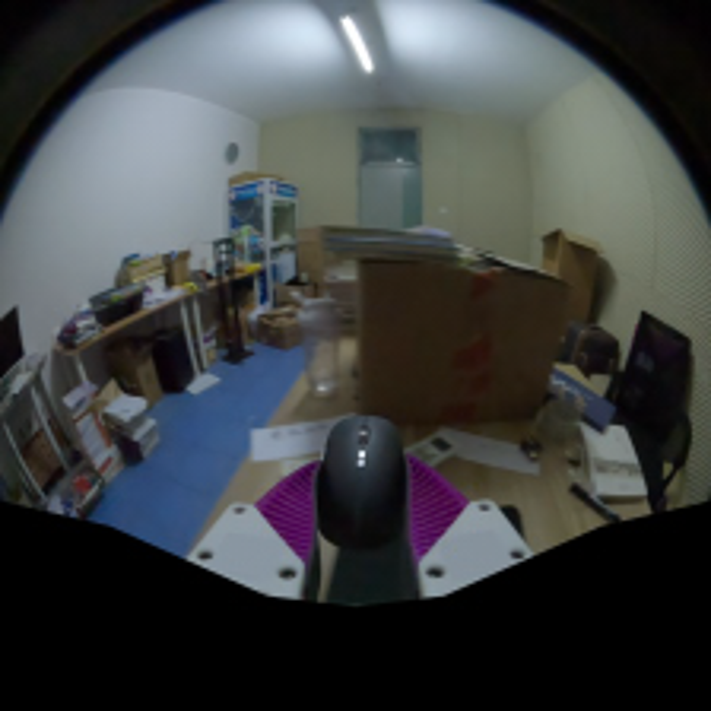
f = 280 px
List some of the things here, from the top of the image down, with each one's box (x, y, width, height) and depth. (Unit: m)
- brown cardboard box: [543, 229, 57, 95], 1.430 m
- stack of papers: [324, 229, 143, 34], 0.432 m
- brown cardboard box: [165, 251, 25, 35], 1.990 m
- brown cardboard box: [359, 260, 209, 165], 0.448 m
- brown cardboard box: [276, 282, 41, 26], 3.144 m
- clear plastic bottle: [298, 298, 42, 99], 0.550 m
- brown cardboard box: [257, 308, 45, 41], 2.648 m
- black computer tower: [152, 327, 42, 67], 1.814 m
- wooden desk: [194, 336, 457, 264], 0.290 m
- brown cardboard box: [105, 340, 57, 66], 1.532 m
- white paper sheet: [251, 416, 95, 44], 0.483 m
- white paper sheet: [441, 429, 99, 47], 0.458 m

